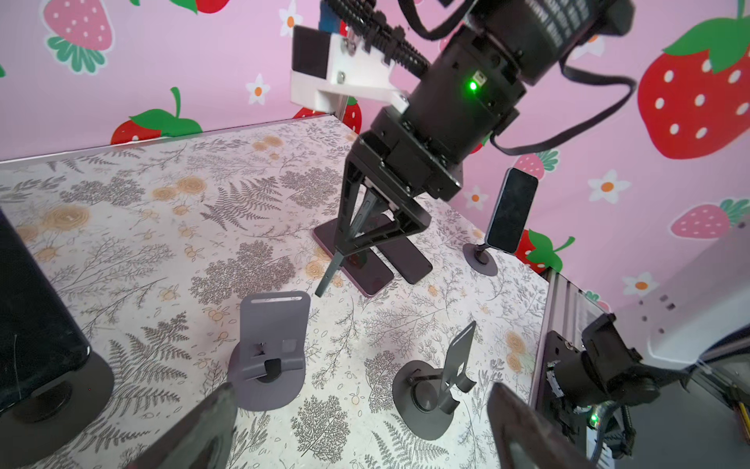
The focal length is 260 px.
Question: Find the left/right offset of the dark phone @ 404,261 relative to the tips of the gripper.
(1) right: 6.7cm
(2) left: 6.7cm
Answer: (1)

Question: How far away does the dark phone @ 404,261 sit from the point where this was shot?
(1) 45.4cm
(2) 75.6cm
(3) 126.1cm
Answer: (1)

